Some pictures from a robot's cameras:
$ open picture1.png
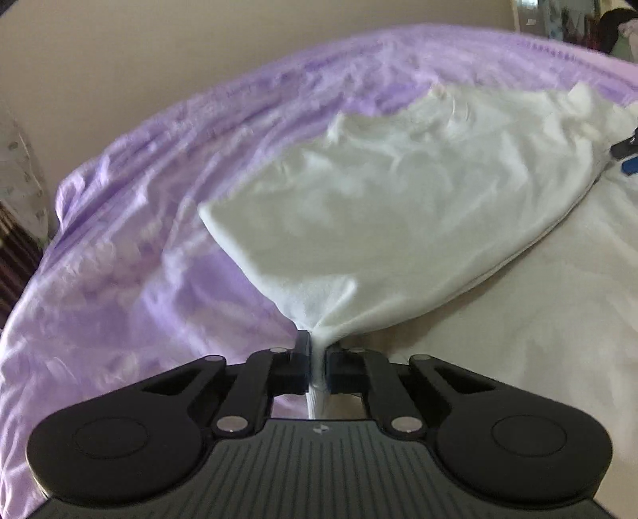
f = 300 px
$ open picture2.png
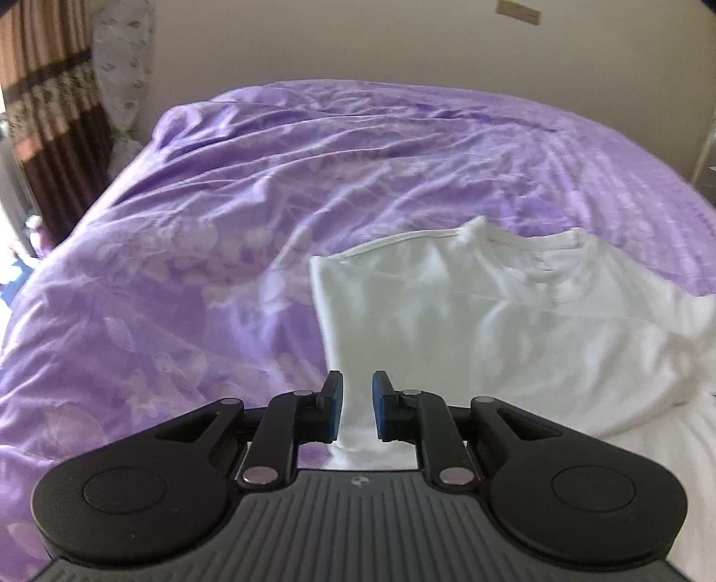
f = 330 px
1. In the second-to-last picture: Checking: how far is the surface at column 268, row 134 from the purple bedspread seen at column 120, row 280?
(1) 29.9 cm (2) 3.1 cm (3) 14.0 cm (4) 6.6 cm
1
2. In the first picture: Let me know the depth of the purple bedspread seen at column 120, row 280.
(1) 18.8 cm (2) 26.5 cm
2
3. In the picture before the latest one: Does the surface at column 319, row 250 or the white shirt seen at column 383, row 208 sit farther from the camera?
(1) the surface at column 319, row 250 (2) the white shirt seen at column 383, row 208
2
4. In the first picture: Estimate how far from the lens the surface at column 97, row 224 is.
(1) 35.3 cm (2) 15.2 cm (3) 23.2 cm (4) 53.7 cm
1
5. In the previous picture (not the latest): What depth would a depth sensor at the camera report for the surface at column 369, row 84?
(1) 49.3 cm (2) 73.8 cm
1
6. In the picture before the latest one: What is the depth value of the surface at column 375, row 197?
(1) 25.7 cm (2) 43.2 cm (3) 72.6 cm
1
